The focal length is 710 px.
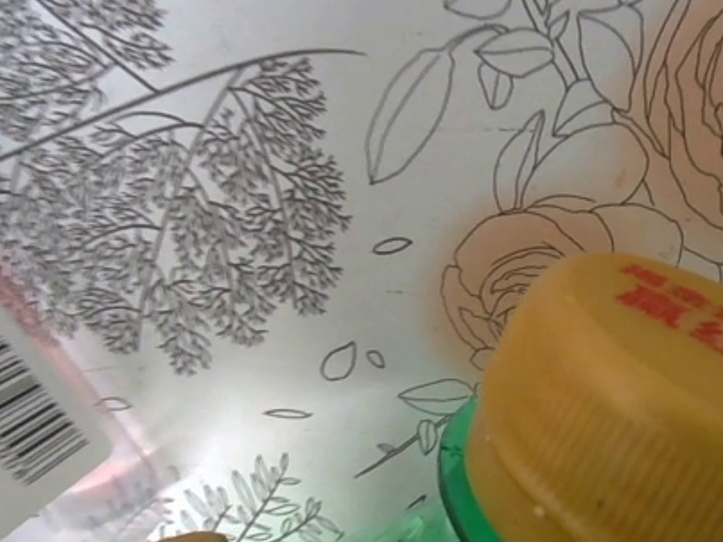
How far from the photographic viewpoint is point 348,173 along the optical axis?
4.02 inches

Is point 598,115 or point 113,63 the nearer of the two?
point 598,115

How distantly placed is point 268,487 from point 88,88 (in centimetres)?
7.2

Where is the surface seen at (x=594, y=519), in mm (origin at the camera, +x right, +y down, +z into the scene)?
(17, 18, 50)

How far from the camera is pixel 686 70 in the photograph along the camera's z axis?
0.265ft

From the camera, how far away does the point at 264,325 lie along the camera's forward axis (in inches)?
4.59

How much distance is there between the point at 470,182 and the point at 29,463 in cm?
7.9

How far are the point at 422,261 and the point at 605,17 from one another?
0.132 ft

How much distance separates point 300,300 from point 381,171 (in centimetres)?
2.5

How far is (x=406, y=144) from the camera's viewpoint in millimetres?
97

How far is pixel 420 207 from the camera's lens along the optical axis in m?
0.099

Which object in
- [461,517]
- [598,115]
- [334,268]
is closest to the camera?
[461,517]

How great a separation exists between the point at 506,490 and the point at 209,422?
3.24 inches

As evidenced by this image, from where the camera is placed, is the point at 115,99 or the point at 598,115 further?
the point at 115,99

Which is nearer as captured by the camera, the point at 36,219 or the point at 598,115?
the point at 598,115

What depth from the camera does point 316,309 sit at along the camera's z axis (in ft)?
0.366

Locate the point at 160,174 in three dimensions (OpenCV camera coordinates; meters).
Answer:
(-0.031, -0.015, 0.114)

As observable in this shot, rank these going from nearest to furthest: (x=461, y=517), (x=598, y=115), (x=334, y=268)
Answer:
(x=461, y=517) < (x=598, y=115) < (x=334, y=268)

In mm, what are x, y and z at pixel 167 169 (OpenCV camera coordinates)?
(-29, -15, 114)

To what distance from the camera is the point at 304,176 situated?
105 mm

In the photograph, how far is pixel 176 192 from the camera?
0.114 meters

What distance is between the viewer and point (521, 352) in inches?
2.32

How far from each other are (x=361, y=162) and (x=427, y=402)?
1.50 inches
